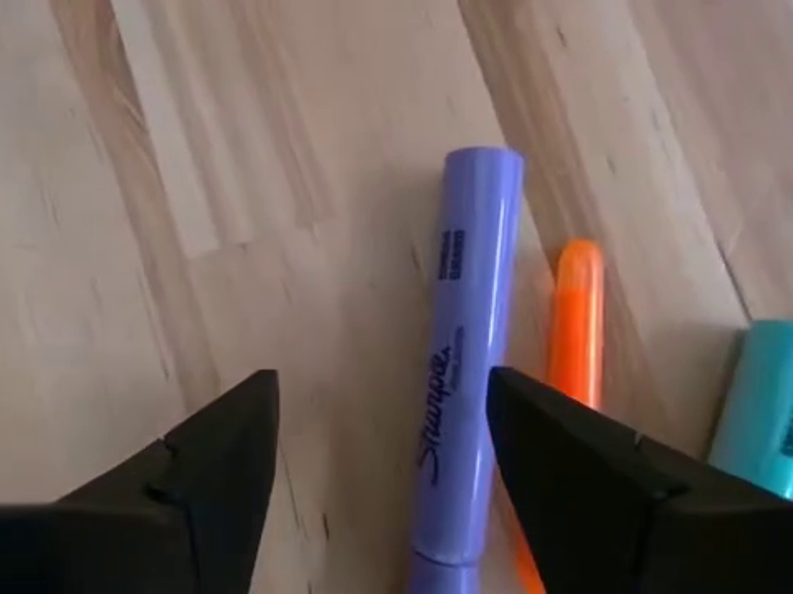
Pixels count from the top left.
Along the direction of approach, how far does the purple marker seen at 463,363 lie ahead of the tips? -> 1.2cm
So if I just push forward from here, do I pass within 3.7cm of the purple marker seen at 463,363? -> Yes
